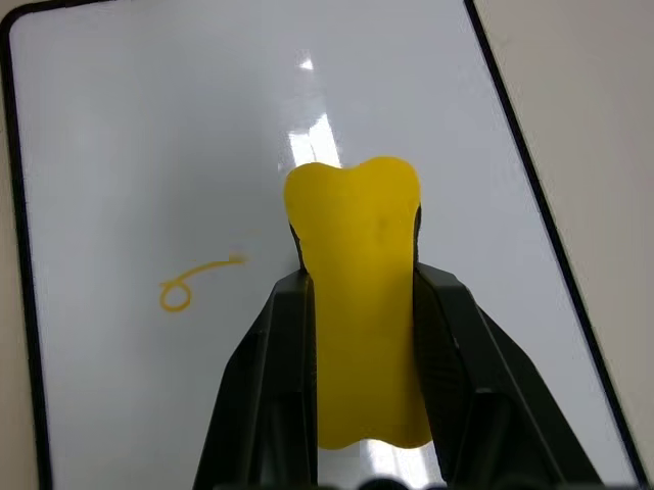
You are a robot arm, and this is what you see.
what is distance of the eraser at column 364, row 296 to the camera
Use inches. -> 3.6 in
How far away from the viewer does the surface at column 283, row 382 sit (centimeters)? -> 6.3 cm
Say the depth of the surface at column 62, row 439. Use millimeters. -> 135 mm
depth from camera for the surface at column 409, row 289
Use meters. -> 0.093 m
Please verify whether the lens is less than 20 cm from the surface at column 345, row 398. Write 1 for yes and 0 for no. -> 1
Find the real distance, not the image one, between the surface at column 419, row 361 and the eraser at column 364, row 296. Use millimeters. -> 18 mm
